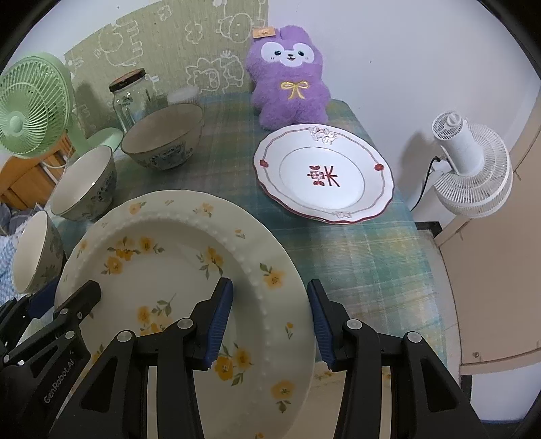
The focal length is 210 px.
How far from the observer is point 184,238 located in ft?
0.447

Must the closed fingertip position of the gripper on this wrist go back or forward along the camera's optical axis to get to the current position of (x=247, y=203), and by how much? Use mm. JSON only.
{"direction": "forward", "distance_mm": 112}

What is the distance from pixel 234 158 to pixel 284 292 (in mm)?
231

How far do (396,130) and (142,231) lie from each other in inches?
25.04

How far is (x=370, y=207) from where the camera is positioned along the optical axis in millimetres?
203

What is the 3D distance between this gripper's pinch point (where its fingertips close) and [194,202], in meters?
0.078

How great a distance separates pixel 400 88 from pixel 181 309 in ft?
1.990

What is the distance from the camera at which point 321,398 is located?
0.420ft

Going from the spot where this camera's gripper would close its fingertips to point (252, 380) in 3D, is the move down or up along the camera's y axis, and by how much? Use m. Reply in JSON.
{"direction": "down", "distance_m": 0.043}

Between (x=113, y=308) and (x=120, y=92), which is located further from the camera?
(x=120, y=92)

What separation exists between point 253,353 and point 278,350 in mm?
16

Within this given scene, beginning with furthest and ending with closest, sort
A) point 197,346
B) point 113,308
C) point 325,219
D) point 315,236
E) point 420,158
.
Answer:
point 420,158 > point 315,236 > point 325,219 > point 113,308 > point 197,346

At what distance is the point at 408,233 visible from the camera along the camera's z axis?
8.61 inches

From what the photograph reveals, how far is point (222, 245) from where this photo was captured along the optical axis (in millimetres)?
123

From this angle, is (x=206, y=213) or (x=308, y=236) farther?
(x=308, y=236)

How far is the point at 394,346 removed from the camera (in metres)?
0.064

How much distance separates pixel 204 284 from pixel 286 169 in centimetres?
18.2

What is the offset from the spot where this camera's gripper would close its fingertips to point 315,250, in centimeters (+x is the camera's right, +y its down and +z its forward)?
(4.7, -1.7, 8.2)

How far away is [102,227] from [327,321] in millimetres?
174

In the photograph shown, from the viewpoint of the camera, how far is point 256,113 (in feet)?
1.141

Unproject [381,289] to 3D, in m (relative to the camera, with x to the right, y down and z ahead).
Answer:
(0.117, 0.060, 0.187)

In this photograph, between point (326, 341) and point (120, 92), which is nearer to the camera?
point (326, 341)

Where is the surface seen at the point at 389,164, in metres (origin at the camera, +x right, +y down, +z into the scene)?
(0.404, -0.224, 0.588)

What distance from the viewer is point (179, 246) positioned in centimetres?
14.0

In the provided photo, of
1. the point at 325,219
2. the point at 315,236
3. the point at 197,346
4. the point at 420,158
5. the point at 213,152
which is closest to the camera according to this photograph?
the point at 197,346

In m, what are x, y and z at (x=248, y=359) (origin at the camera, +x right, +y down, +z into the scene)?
(-0.011, 0.071, 0.100)

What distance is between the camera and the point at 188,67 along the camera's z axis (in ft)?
1.021
